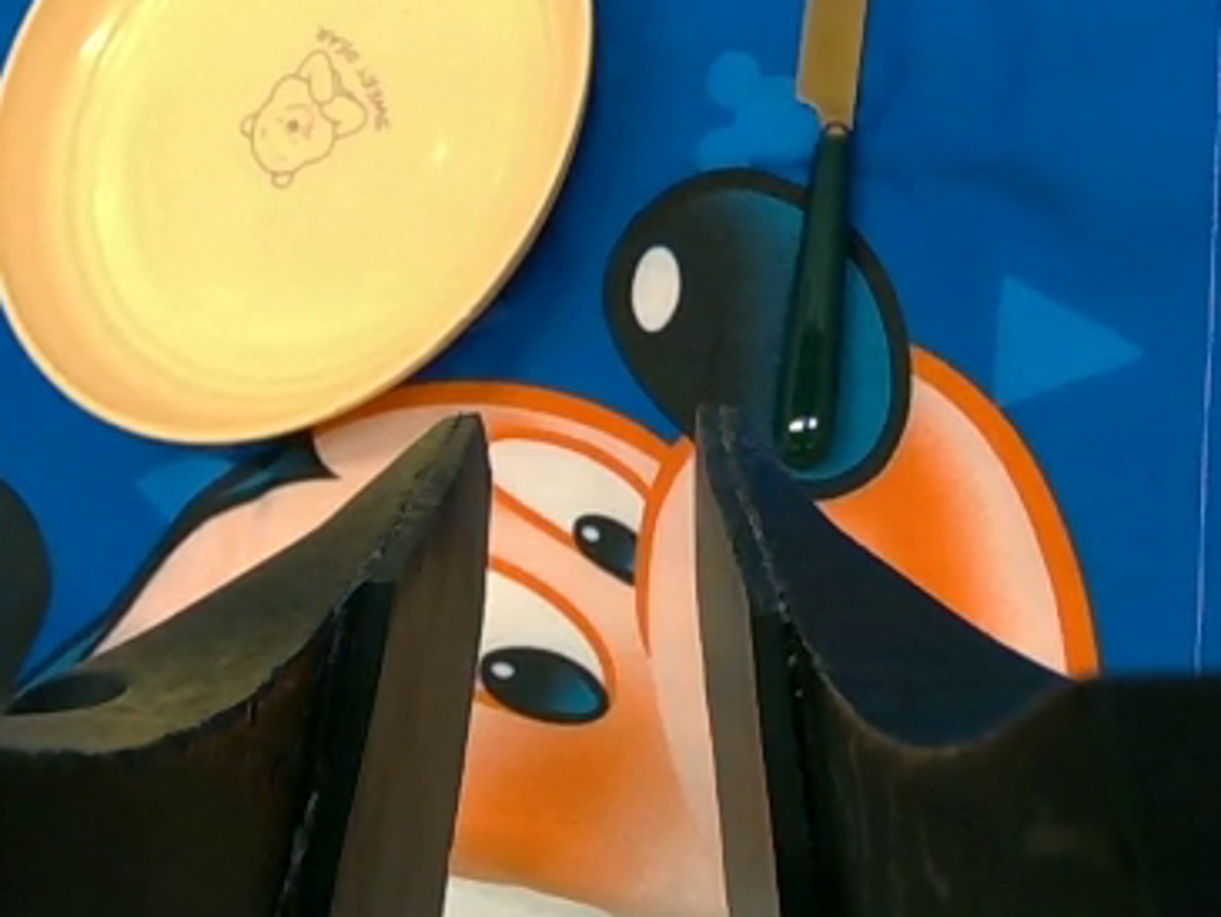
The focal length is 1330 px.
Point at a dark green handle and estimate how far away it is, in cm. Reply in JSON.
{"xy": [817, 279], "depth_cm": 32.2}
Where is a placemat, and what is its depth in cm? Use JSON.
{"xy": [1139, 430], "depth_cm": 29.0}
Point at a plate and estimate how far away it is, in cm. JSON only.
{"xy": [289, 95], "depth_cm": 39.1}
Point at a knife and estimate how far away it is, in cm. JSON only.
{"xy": [834, 31], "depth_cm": 34.2}
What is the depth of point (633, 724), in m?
0.307
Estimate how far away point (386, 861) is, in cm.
9.2
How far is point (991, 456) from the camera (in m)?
0.300
